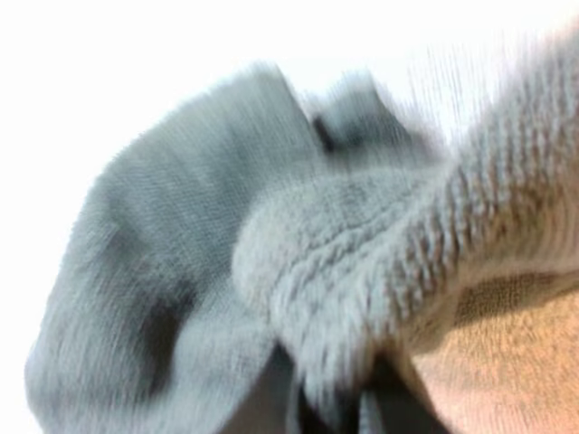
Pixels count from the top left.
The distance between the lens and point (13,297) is 0.229m.
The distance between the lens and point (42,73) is 0.243m.
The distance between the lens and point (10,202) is 0.235m.
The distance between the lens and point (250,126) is 0.178m.
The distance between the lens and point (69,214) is 0.231m.
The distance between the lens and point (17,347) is 0.223m.
